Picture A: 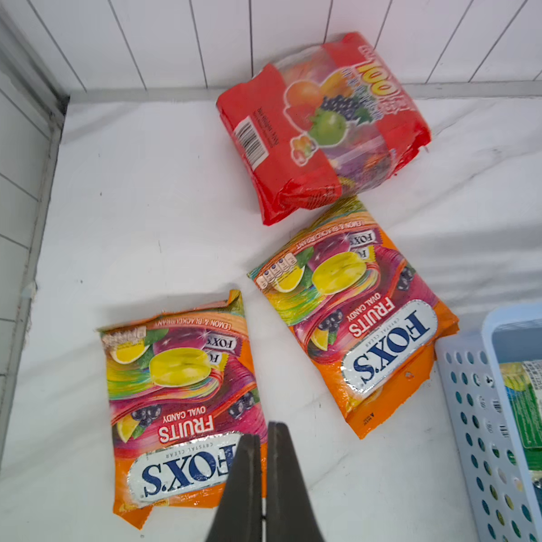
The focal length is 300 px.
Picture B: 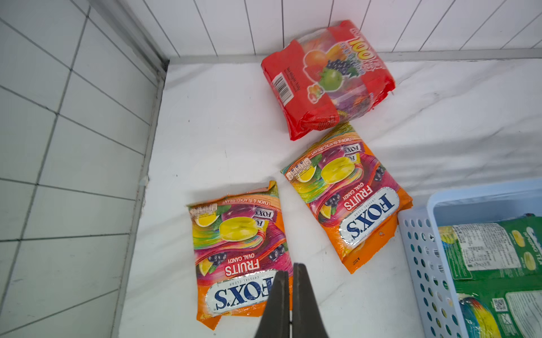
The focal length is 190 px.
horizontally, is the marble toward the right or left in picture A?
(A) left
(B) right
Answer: (B)
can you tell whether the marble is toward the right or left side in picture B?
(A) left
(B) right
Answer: (B)
